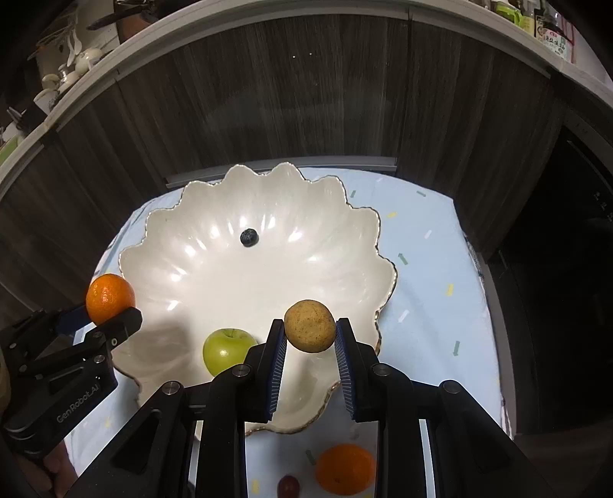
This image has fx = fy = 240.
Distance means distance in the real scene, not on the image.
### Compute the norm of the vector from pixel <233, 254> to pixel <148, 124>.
Roughly 43 cm in a straight line.

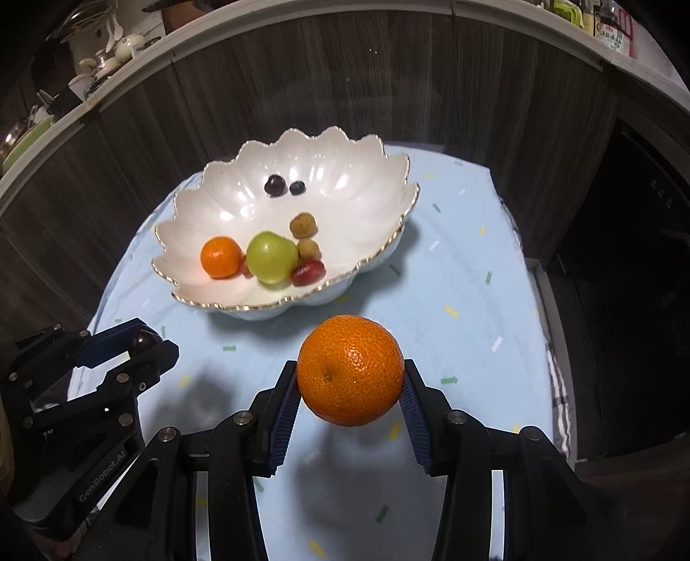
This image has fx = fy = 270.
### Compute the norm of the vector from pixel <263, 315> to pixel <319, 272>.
Roughly 8 cm in a straight line.

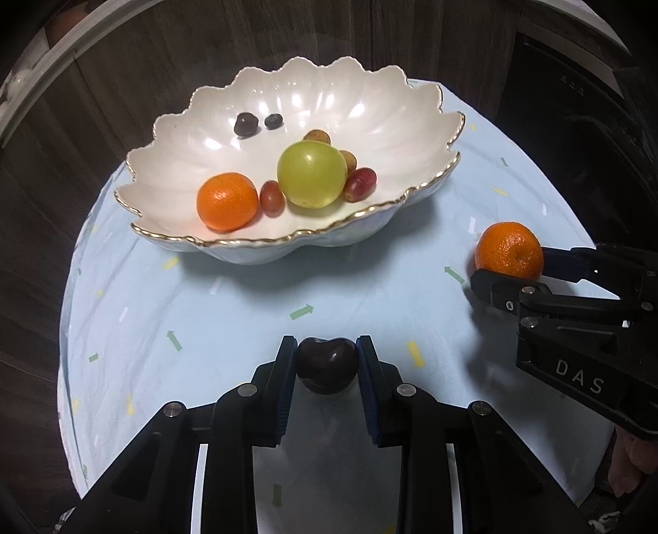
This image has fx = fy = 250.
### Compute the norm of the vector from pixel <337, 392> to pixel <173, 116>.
Roughly 30 cm in a straight line.

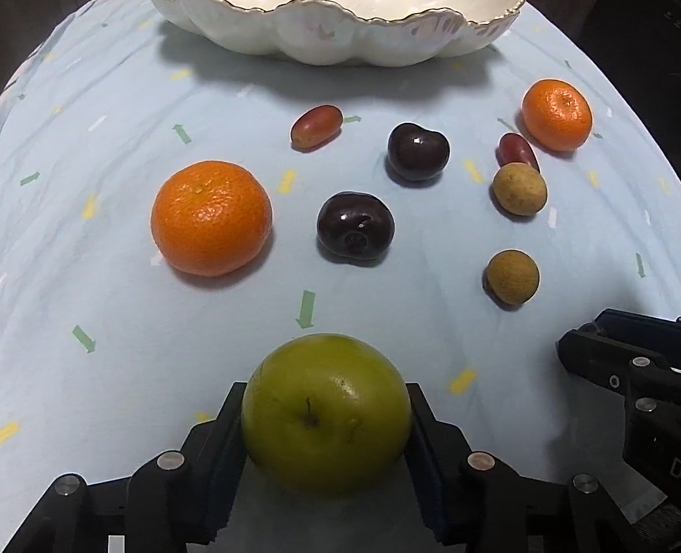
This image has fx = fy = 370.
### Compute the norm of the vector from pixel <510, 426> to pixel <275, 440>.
Roughly 9 cm in a straight line.

